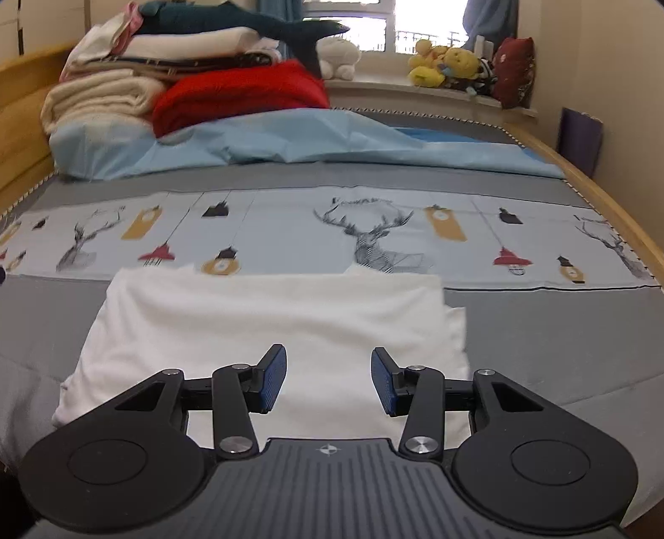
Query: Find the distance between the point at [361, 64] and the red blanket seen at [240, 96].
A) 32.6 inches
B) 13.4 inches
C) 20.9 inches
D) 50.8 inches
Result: D
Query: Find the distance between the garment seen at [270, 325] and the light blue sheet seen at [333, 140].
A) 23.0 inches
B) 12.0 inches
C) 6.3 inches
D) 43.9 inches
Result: A
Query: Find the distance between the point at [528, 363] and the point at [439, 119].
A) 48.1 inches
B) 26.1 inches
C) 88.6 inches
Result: A
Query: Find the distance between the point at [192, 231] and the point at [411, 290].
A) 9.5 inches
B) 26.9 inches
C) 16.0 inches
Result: C
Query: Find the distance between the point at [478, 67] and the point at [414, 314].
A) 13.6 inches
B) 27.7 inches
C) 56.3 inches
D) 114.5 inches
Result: C
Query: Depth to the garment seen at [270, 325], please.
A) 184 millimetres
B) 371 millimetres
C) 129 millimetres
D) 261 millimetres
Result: B
